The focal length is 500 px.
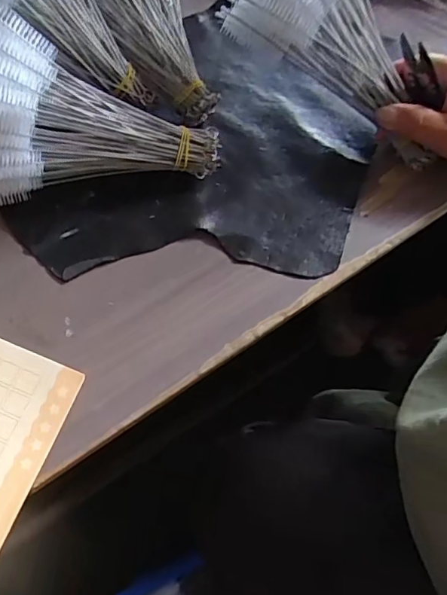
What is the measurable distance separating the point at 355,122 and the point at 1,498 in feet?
1.386

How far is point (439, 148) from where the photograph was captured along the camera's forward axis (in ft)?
1.433

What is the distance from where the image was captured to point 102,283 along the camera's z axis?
14.55 inches

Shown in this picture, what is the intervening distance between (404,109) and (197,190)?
0.164 meters

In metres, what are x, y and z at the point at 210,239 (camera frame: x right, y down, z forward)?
(-0.016, -0.043, 0.402)

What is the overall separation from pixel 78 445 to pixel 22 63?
10.13 inches

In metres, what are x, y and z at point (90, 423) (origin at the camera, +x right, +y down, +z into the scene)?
(-0.092, 0.087, 0.319)

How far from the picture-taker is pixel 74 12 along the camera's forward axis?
359 millimetres

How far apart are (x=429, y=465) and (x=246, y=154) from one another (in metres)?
0.283

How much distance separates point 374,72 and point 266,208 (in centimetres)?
12.7

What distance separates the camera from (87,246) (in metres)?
0.380

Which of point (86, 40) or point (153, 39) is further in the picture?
point (153, 39)

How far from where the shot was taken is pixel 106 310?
362 millimetres

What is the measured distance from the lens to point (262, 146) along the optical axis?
1.498ft

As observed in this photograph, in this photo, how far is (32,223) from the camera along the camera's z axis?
14.92 inches

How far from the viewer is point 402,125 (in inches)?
16.92

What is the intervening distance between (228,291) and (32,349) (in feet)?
0.503

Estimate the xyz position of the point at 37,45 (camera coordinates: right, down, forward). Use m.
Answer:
(-0.127, -0.169, 0.320)

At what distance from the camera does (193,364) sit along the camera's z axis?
1.168 ft
